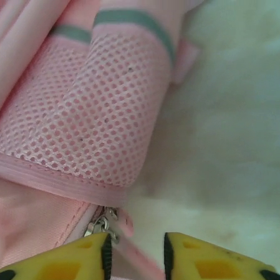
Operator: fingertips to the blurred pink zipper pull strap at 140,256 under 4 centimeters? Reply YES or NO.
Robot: NO.
